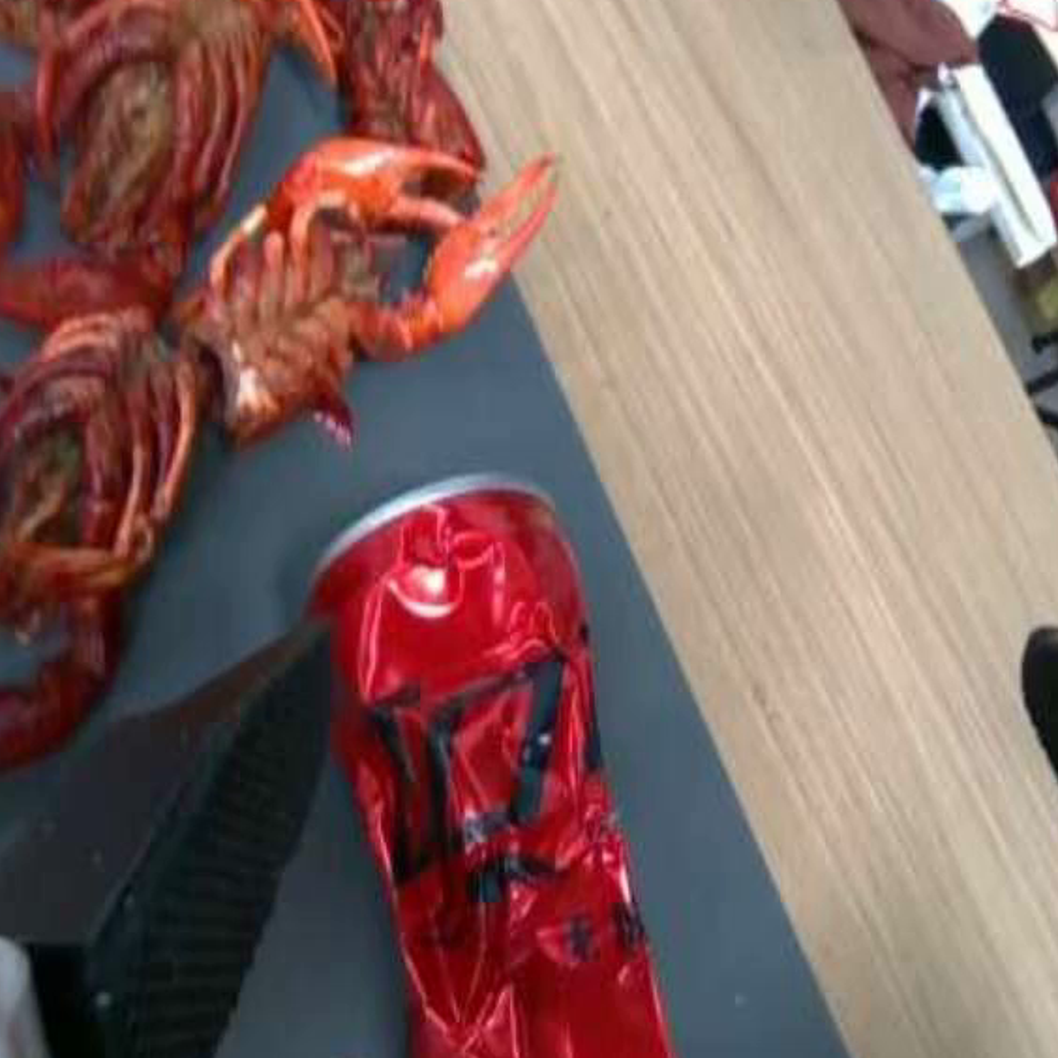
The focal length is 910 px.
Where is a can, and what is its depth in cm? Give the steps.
Location: (516, 880)
Edges: (386, 895), (625, 858)
Apparent size = √((625 - 386)² + (895 - 858)²) = 242 px
Physical size ≈ 4.5 cm
Depth = focal length × physical size / apparent size = 910 × 4.5 / 242 = 16.9 cm
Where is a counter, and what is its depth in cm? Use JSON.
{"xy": [826, 561], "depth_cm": 30.6}
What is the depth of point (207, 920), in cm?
9.0
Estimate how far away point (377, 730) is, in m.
0.172
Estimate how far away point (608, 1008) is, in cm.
16.5
